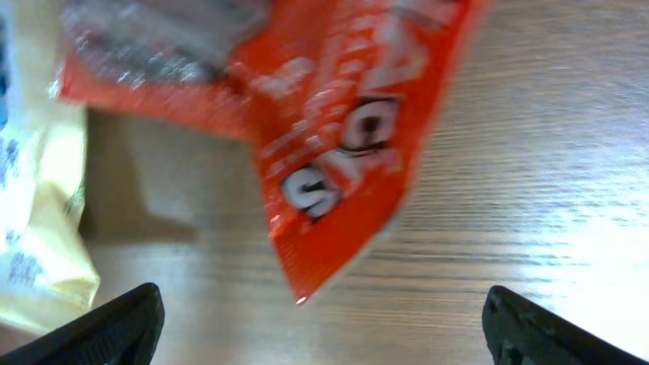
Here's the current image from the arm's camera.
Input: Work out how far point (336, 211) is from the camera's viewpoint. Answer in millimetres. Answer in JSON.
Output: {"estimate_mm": 108}
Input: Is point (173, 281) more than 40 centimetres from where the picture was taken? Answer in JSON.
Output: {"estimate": false}
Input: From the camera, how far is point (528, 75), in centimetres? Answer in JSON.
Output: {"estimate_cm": 11.6}
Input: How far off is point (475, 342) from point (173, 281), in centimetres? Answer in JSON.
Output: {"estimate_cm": 18.0}
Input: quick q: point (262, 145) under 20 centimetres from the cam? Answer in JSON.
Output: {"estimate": true}
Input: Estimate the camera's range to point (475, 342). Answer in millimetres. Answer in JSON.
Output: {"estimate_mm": 172}
